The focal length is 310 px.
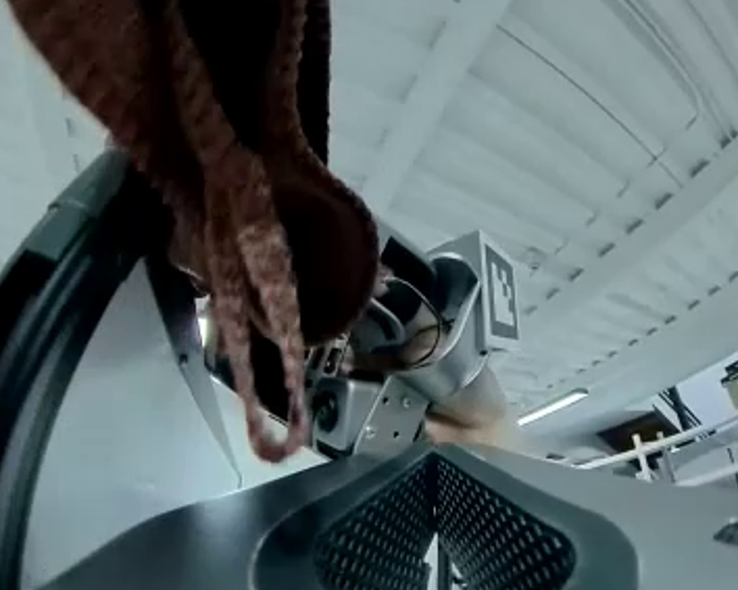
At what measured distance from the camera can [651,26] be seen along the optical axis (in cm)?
60.9

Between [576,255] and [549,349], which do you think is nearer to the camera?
[576,255]

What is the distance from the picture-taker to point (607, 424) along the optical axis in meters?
4.02

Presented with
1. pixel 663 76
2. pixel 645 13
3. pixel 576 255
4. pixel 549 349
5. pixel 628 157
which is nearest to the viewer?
pixel 645 13

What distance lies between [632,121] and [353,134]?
3.953 feet

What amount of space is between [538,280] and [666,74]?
1375 millimetres

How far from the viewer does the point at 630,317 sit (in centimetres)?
212.1

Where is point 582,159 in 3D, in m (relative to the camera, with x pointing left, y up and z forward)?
(-0.934, 0.615, 1.125)

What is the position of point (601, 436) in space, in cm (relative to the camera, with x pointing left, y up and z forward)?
(-386.0, -255.3, 424.6)

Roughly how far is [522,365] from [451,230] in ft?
6.74

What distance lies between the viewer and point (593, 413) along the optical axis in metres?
3.33

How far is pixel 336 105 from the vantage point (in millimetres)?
1115

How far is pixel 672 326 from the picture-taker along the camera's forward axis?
2.13 metres

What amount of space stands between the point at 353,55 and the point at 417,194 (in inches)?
26.39

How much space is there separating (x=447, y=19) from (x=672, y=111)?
3.453 ft

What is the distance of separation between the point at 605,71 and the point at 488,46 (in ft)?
1.56

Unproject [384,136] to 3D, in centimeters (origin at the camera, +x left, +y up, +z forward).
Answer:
(-4.5, 64.1, 119.8)

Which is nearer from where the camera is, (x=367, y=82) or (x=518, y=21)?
(x=518, y=21)

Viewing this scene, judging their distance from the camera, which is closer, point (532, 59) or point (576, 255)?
point (532, 59)

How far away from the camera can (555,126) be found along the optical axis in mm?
1033

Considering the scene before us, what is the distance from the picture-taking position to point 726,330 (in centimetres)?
186.3

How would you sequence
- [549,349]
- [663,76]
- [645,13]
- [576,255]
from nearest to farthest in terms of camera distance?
[645,13] < [663,76] < [576,255] < [549,349]

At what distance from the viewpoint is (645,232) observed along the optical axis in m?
1.34
